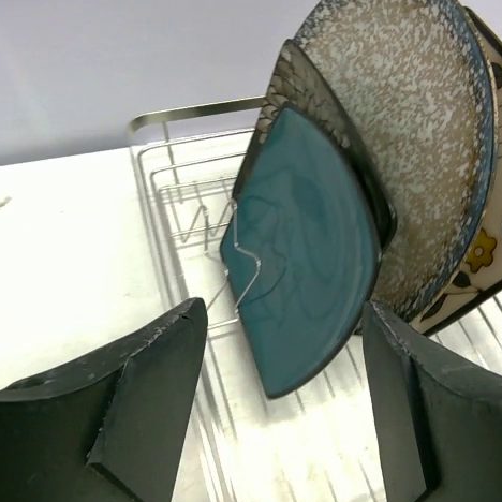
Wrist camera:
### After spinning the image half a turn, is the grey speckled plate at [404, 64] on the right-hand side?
no

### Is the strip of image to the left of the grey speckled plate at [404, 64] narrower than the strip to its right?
no

